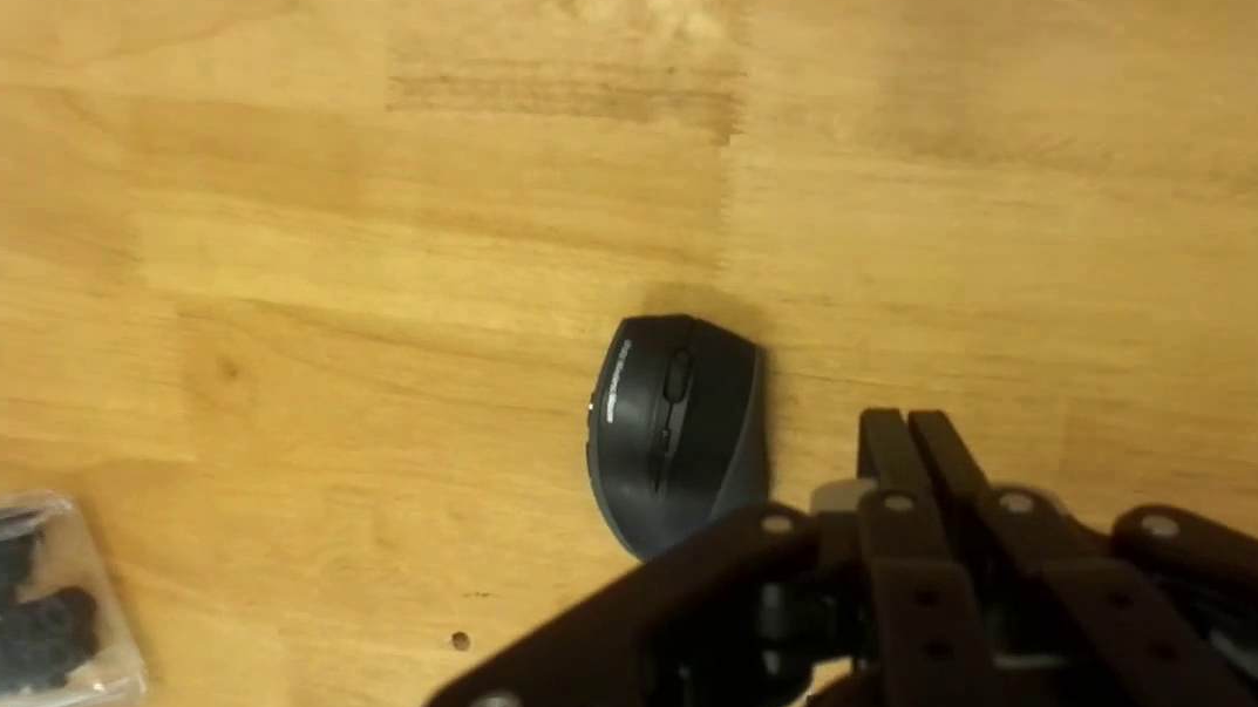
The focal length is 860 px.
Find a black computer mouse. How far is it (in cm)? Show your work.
Pixel: (679, 464)
Endpoints: (588, 440), (765, 431)
Size in the image = √((765 - 588)² + (440 - 431)²) = 177 px
Physical size ≈ 6.6 cm
Distance from the camera = focal length × physical size / size in the image = 860 × 6.6 / 177 = 32.1 cm
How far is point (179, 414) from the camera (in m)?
0.376
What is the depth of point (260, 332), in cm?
35.9
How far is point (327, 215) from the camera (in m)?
0.339
